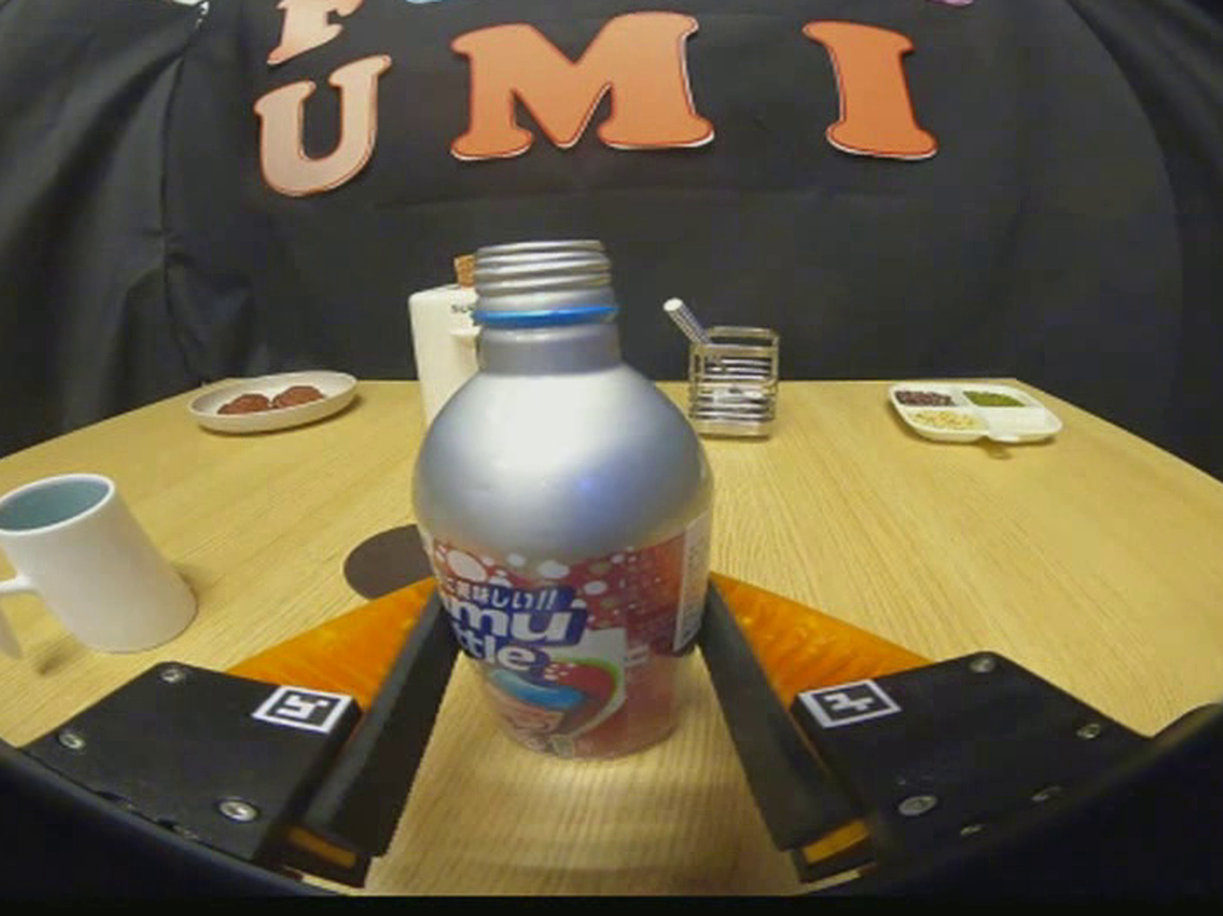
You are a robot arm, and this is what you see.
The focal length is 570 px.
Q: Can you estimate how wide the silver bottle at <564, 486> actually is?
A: 2.4 inches
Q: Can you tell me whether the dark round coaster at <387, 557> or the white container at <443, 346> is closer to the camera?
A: the dark round coaster
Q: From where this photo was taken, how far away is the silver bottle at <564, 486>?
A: 4.0 inches
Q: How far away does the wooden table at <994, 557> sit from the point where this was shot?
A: 9.3 inches
